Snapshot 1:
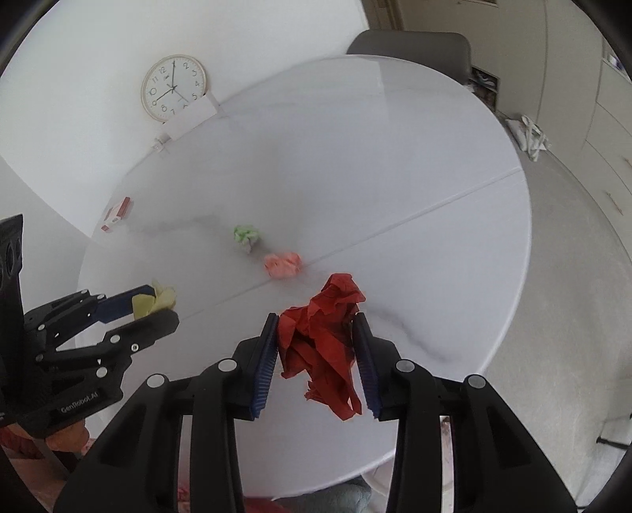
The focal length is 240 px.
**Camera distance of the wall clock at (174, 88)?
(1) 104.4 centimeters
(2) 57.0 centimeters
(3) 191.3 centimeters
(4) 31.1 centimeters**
(2)

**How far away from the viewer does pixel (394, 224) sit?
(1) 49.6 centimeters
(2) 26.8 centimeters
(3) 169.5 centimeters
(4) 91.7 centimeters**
(2)

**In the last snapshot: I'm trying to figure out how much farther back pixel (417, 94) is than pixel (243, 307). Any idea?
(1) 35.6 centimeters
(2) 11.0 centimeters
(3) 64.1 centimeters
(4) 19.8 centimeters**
(2)

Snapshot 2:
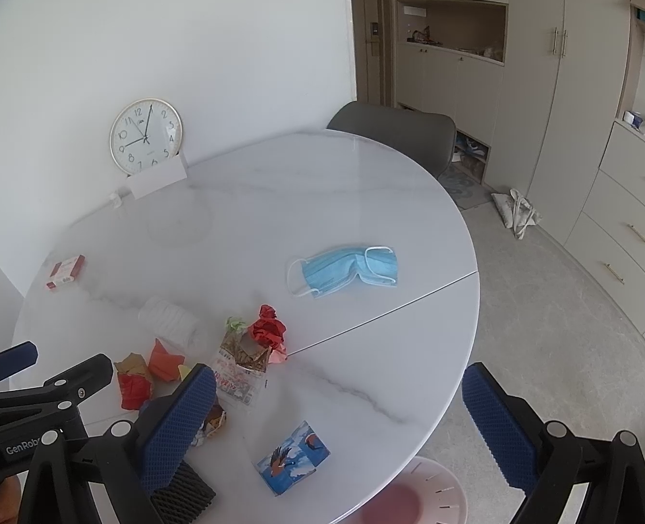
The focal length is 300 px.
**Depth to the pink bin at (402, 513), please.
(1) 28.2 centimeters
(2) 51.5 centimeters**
(2)

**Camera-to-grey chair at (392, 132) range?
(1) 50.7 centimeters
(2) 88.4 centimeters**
(2)

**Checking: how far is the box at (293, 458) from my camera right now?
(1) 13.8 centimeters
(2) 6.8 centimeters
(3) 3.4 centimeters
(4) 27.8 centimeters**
(4)

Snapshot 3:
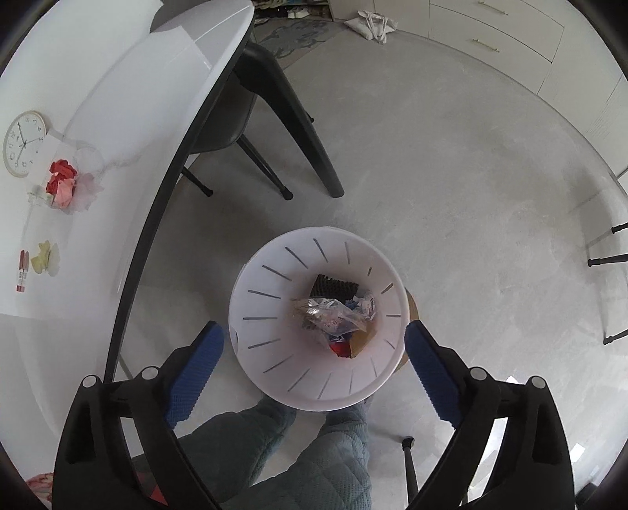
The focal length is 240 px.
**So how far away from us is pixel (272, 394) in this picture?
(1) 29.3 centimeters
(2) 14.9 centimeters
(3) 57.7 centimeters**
(1)

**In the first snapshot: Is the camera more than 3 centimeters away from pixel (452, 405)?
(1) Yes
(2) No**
(1)

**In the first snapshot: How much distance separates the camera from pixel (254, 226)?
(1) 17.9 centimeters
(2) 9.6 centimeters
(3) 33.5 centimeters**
(3)

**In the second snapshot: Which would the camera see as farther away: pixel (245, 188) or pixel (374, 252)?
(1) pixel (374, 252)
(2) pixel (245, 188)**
(2)

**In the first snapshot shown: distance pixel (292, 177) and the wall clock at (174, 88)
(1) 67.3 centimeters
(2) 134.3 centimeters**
(1)

